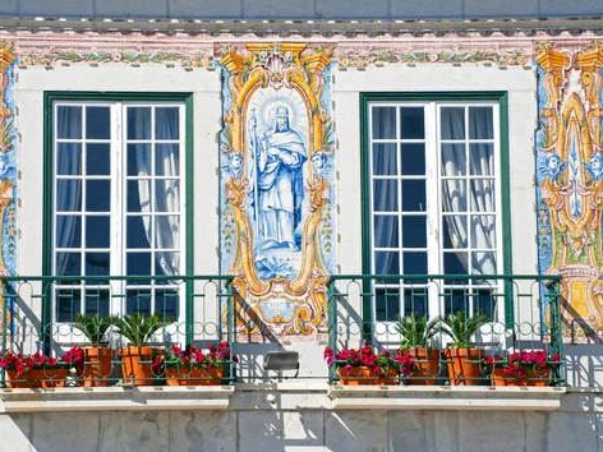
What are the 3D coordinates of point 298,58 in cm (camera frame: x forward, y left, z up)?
(1907, 3, 167)

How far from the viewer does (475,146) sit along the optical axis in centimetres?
1911

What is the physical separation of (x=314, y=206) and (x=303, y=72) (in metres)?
1.36

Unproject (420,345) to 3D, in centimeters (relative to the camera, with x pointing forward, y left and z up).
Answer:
(1823, -113, -113)

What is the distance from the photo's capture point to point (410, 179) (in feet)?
62.3

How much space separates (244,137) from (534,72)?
2.95m

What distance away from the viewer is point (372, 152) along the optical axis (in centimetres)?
1902

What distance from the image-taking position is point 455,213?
18.9 m

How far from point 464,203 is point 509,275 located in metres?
0.93

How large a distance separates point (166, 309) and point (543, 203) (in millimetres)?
3835

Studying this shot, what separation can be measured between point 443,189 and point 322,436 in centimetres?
275

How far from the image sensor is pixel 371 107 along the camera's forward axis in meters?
19.0

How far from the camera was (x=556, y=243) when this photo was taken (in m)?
18.8

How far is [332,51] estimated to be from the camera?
62.6 feet

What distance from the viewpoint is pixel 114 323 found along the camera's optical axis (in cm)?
1808

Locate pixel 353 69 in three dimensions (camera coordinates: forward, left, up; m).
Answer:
(19.02, -0.51, 1.55)

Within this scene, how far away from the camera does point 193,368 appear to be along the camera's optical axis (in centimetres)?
1790

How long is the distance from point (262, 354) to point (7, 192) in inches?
116
